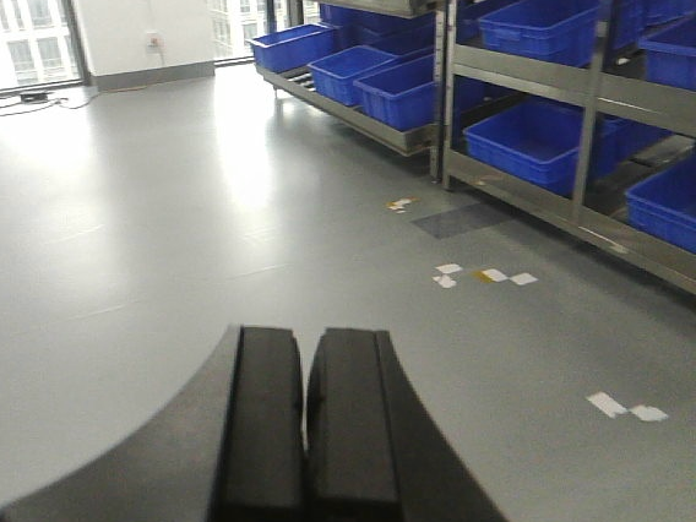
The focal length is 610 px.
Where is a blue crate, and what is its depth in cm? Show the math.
Position in the image: (354, 58)
Opposite edges: (317, 89), (397, 59)
Size in pixels = √((397 - 317)² + (89 - 59)²) = 85 px
Actual size ≈ 39.2 cm
Distance = focal length · actual size / size in pixels = 610 · 39.2 / 85 = 281.3 cm
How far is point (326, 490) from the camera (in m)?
0.078
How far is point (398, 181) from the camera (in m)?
2.482
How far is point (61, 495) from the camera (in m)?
0.071
